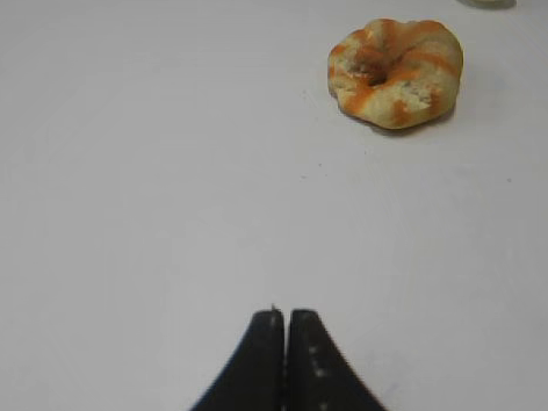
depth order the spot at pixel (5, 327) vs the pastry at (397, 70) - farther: the pastry at (397, 70)
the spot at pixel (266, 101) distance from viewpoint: 43.0 cm
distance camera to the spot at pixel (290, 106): 42.6 cm
